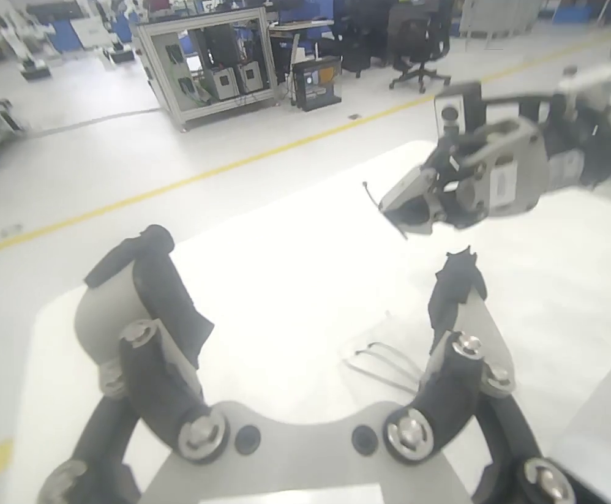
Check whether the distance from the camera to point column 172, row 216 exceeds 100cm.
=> Yes.
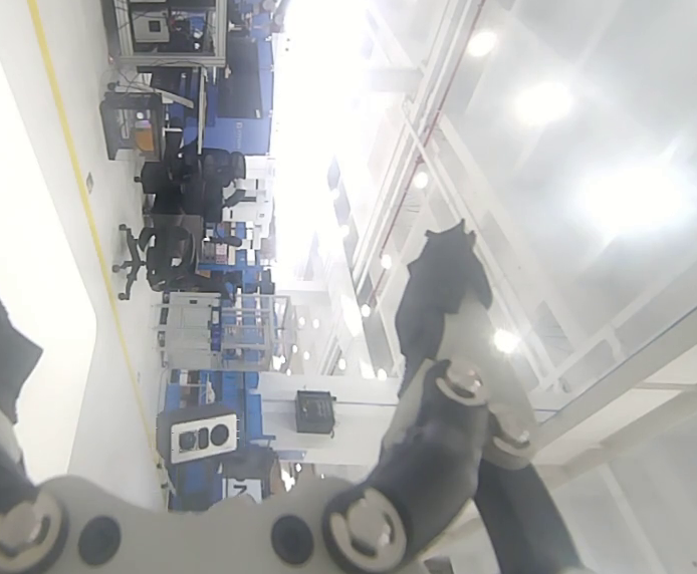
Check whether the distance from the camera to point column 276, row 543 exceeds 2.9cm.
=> Yes.
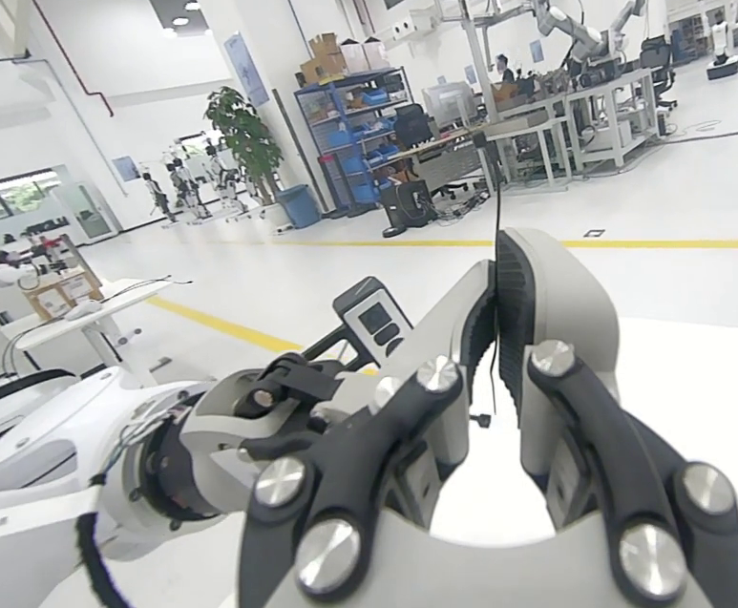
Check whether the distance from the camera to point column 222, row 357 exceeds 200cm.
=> Yes.
